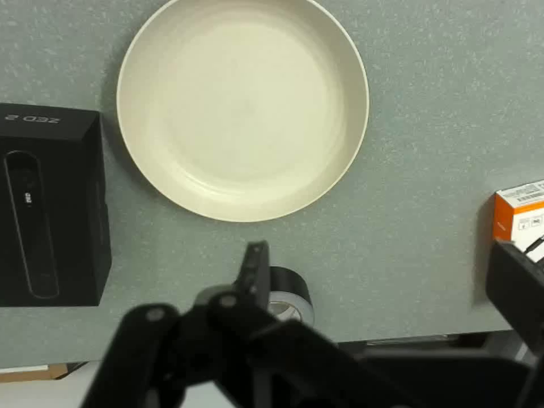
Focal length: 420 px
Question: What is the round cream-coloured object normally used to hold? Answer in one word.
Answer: Food

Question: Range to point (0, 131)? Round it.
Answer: 0.37 meters.

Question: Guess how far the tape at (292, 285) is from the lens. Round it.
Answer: 0.55 meters.

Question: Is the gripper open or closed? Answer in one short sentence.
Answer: The gripper looks open, with a wide gap between its fingers.

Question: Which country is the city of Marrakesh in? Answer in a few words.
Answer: Morocco, in North Africa

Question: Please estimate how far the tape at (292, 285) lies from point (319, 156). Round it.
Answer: 0.18 meters.

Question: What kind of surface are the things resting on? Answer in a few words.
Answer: A speckled grey-green tabletop

